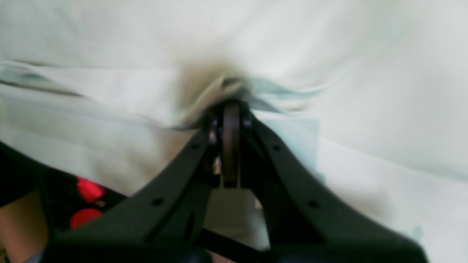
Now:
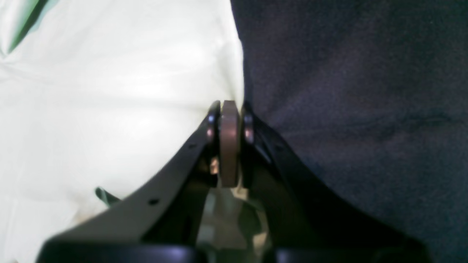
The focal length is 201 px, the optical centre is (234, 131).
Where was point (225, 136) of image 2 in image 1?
moved
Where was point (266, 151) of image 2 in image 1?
on the gripper
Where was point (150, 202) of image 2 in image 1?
on the gripper
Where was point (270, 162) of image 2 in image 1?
on the gripper
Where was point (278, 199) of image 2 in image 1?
on the gripper
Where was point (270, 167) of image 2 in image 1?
on the gripper
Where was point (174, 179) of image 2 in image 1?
on the gripper
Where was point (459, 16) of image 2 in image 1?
out of view
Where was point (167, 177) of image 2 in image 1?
on the gripper
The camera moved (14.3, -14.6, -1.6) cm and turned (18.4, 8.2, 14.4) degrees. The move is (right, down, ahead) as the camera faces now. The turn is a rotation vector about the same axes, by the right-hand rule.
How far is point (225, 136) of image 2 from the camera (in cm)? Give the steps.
Same point in image 1: it moved, so can't triangulate
Depth: about 9.3 cm
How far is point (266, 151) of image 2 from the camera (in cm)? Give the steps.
Same point in image 1: it moves with the camera, so can't triangulate
Depth: about 8.2 cm
